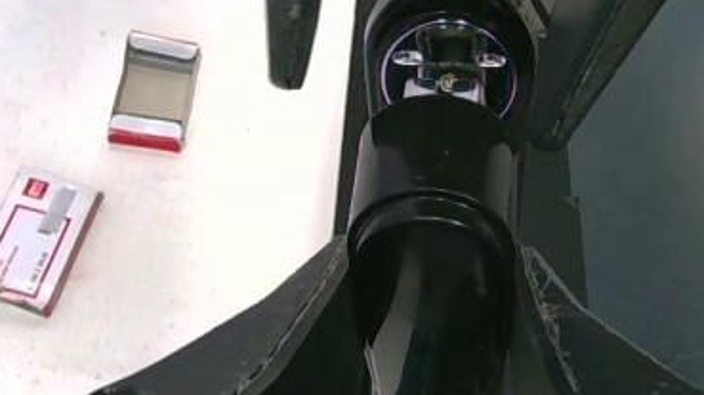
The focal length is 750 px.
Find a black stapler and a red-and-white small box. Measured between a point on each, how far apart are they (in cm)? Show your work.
Black stapler: at (435, 224), depth ≈ 11.4 cm
Red-and-white small box: at (29, 239), depth ≈ 36.3 cm
Gap in the image plane ≈ 20.7 cm
Depth gap = 36.3 - 11.4 = 24.9 cm
Straight-line distance = √(gap in the image plane² + depth gap²) = √(20.7² + 24.9²) = 32.4 cm
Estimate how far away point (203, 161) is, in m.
0.425
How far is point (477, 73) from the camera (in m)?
0.154
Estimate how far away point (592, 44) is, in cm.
12.9
